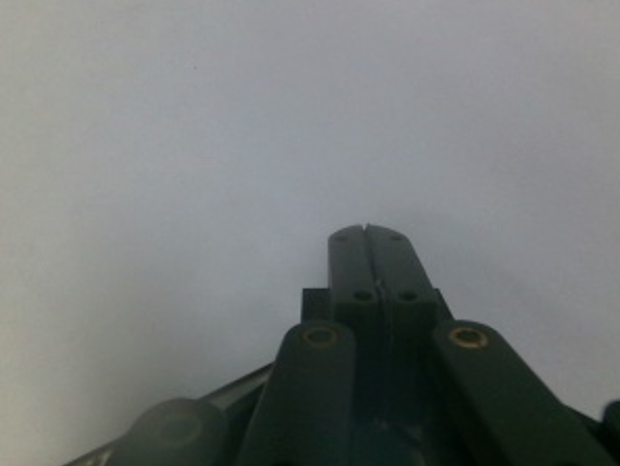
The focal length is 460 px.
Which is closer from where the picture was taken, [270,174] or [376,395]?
[376,395]

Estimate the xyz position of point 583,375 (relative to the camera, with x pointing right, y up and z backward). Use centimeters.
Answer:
(6.6, -3.4, -10.7)

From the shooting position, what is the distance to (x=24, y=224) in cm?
13.7

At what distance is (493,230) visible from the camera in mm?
121

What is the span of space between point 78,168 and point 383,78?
98mm

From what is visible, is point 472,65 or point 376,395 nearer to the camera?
point 376,395

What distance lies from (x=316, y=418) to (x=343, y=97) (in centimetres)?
10.9

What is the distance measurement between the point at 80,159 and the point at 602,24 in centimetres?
16.8

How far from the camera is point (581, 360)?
108mm

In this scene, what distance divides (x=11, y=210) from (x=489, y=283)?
0.461ft

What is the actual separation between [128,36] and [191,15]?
0.022 m

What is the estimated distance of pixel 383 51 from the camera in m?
0.143

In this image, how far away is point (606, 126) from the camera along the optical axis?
0.127 metres

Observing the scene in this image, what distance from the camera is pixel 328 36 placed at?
14.7 cm

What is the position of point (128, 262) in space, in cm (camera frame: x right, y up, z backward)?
(-5.1, -0.8, -13.0)

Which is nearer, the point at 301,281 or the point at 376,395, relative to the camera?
the point at 376,395

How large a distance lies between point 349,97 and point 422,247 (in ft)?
0.171

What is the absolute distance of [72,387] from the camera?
12.0cm

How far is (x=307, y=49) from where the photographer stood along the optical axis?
147 mm

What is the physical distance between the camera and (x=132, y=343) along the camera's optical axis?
0.401ft

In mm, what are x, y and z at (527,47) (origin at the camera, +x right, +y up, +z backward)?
(67, 58, -138)
